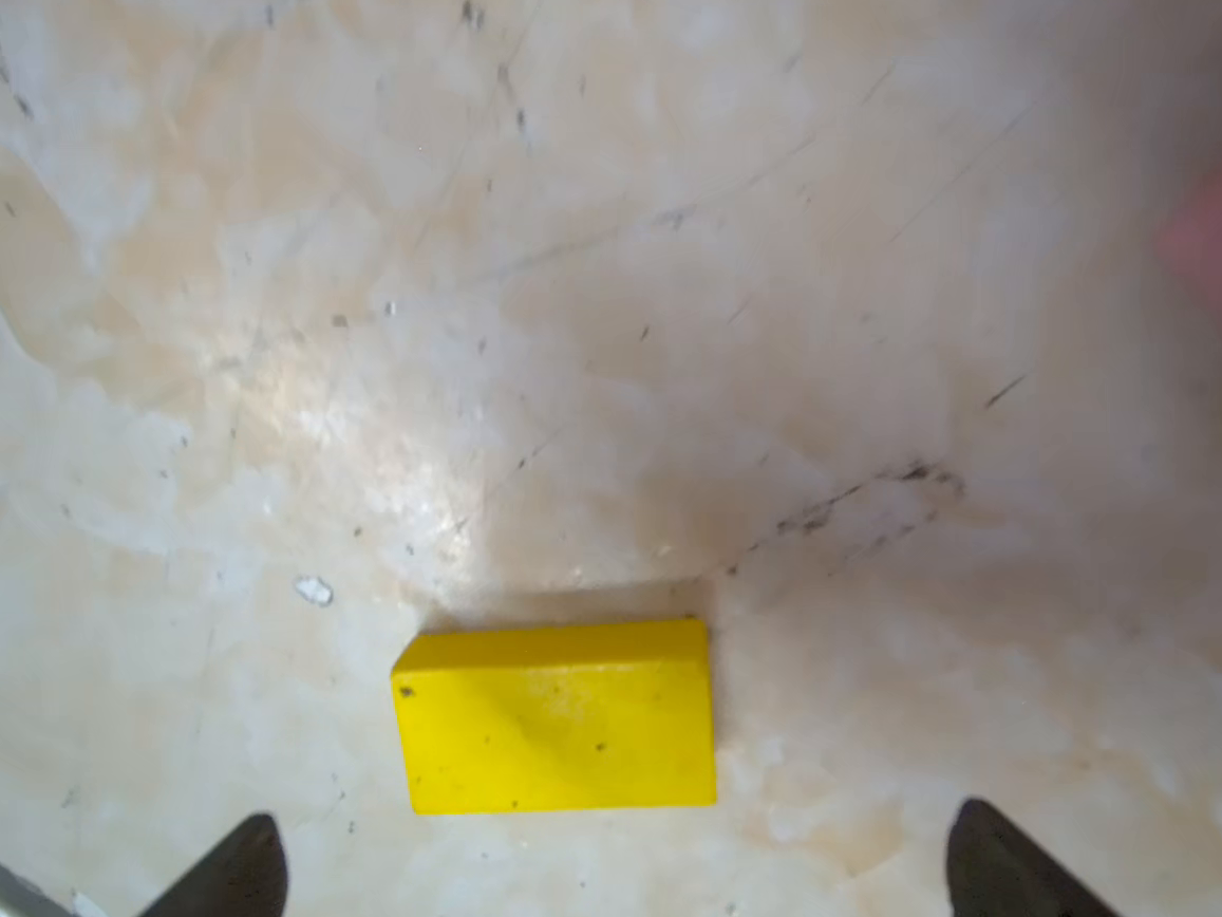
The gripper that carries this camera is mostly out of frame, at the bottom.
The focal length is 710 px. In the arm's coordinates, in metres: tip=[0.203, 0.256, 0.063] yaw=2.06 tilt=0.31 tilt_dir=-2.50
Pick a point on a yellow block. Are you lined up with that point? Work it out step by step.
Yellow block: pixel (540, 718)
Where the gripper would land: (619, 717)
Error right in the image: about -0.015 m
Error up in the image: about -0.001 m
Image right, in the arm's axes = (cos(yaw), sin(yaw)) = (cos(2.06), sin(2.06)) = (-0.470, 0.883)
Image up, in the arm's axes = (-sin(yaw), cos(yaw)) = (-0.883, -0.470)
Move = error right * image right + error up * image up = -0.015 * (-0.470, 0.883) + (-0.001) * (-0.883, -0.470) = (0.008, -0.013) m
Target = tip + move = (0.203, 0.256) + (0.008, -0.013) = (0.211, 0.243) m
Length of the move = sqrt(0.008^2 + (-0.013)^2) = 0.015 m
Lined up (within 0.02 m)? 0.015 < 0.02, so yes
